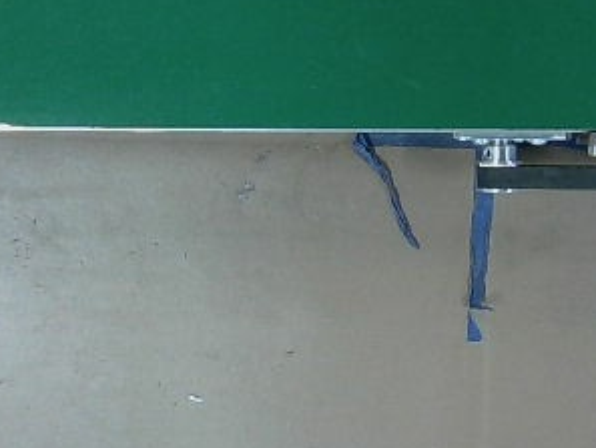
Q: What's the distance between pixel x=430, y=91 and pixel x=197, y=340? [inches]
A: approximately 7.1 inches
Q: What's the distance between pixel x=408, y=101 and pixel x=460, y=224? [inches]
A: approximately 3.8 inches
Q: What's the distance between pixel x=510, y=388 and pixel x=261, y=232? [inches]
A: approximately 5.8 inches
